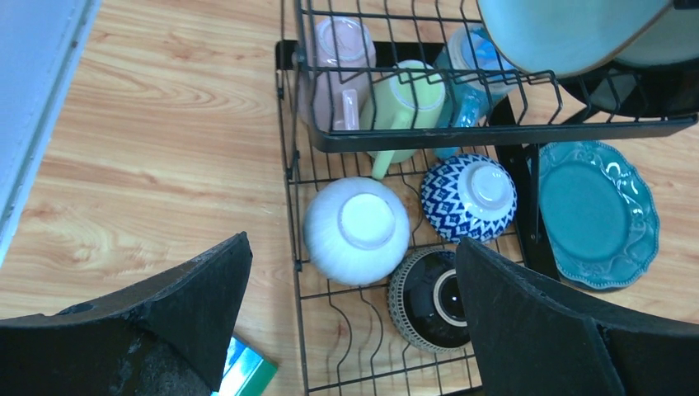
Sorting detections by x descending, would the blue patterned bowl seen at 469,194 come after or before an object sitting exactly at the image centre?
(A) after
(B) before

B

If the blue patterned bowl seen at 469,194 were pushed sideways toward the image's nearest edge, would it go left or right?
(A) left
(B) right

B

